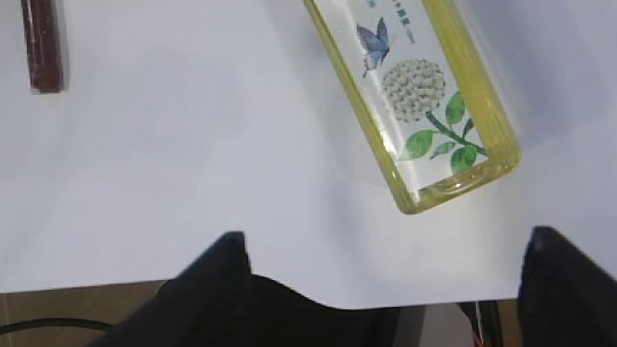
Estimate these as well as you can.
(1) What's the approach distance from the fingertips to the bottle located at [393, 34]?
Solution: about 138 mm
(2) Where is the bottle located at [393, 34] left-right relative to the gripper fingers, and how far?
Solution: right: 7 mm
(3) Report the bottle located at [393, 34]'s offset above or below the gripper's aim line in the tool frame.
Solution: up: 4 mm
